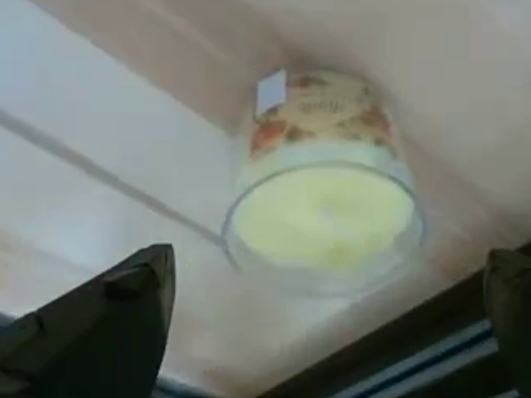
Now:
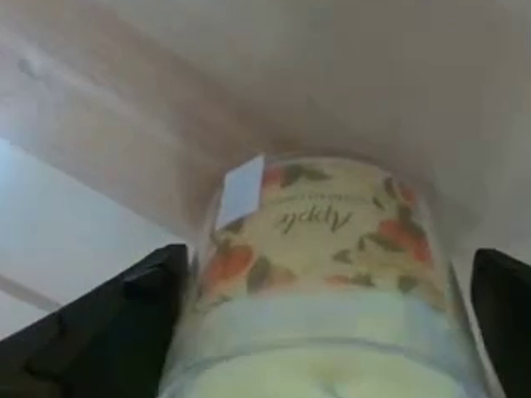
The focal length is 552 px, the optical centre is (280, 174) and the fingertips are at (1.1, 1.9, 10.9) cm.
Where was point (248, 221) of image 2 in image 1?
[281, 107]
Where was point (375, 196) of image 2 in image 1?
[357, 96]
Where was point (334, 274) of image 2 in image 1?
[338, 133]
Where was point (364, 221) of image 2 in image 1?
[353, 108]
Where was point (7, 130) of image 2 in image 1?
[119, 55]
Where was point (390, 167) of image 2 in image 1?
[365, 79]
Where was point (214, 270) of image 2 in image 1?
[260, 136]
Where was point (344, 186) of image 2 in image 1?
[339, 89]
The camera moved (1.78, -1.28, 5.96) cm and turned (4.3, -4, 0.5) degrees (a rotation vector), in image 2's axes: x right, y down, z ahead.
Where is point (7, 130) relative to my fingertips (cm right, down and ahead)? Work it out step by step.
Same point in image 1: (119, 55)
Lens distortion: small
Corrected for the turn = (119, 55) rotated by (-4.3, 4, -0.5) degrees = (161, 101)
Parallax in x = 161 - 7 = 154 px
Pixels from centre = 161 - 280 = -119 px
Depth = (focal length * move right - pixels from centre * move ahead) / parallax = (552 * 1.78 - (-119) * 5.96) / 154 = (982.56 - (-709.24)) / 154 = 1691.8 / 154 = 11.0 cm
Right of the camera = (x - centre x) * depth / focal length = (7 - 280) * 11.0 / 552 = -5.4 cm
Down from the camera = (y - centre y) * depth / focal length = (130 - 174) * 11.0 / 552 = -0.9 cm
From the fingertips = (right, down, depth) - fingertips = (-5.4, -0.9, 11.0) - (1.1, 1.9, 10.9) = (-6.5, -2.8, 0.1) cm
Would the fingertips close on that exact spot? no
